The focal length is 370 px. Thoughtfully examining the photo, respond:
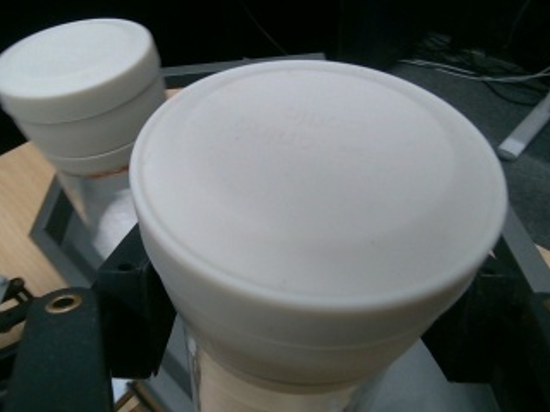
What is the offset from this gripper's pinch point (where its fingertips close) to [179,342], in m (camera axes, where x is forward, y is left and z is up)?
(0.064, 0.049, -0.057)

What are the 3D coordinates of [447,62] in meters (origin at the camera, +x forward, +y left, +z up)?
(1.948, -0.881, 0.734)

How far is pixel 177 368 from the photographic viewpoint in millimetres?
170

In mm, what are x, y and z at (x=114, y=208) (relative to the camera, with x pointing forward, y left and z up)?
(154, 68, -1)

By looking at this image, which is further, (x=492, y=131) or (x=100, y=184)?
(x=492, y=131)

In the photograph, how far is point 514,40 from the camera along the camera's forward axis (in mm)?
1788

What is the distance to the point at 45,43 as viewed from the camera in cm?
13.1

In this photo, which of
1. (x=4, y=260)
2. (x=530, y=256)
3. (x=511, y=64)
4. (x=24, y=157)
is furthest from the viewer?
(x=511, y=64)

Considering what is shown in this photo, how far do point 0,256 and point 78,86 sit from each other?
1.090ft

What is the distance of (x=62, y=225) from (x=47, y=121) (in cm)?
14.2

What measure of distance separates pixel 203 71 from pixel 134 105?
158mm

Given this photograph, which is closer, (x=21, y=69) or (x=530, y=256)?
(x=21, y=69)

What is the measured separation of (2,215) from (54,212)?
0.222m

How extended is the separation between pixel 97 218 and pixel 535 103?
208.3 cm

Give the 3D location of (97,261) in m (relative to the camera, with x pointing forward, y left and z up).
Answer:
(0.229, 0.112, -0.035)

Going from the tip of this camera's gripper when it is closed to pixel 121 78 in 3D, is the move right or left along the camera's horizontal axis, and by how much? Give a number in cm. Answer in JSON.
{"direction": "left", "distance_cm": 5.4}

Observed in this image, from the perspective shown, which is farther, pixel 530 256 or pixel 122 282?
pixel 530 256

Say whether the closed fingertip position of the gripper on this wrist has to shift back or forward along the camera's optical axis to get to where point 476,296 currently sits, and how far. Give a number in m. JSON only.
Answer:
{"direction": "back", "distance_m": 0.043}

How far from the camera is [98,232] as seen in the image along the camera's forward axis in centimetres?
16.6

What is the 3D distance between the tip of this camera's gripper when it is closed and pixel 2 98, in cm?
10.4

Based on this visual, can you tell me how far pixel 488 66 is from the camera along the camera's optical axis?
190.6 centimetres

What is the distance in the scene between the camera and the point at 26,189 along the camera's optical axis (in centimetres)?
41.5

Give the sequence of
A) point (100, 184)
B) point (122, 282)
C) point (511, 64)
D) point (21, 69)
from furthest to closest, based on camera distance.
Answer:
point (511, 64), point (100, 184), point (21, 69), point (122, 282)

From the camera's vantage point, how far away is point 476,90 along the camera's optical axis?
72.08 inches

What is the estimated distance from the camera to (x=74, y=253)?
0.230 m

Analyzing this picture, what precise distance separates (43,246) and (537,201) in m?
1.592

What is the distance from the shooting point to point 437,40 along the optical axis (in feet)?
6.571
